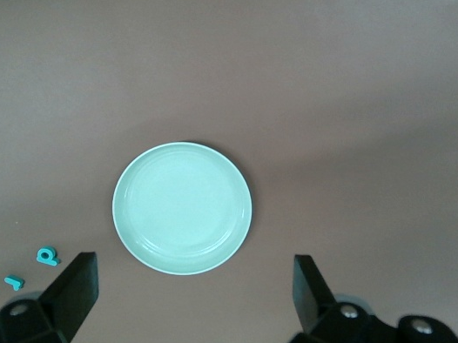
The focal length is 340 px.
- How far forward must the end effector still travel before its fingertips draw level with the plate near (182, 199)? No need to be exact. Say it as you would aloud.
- Three hundred thirty millimetres.
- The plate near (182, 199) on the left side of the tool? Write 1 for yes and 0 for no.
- 1
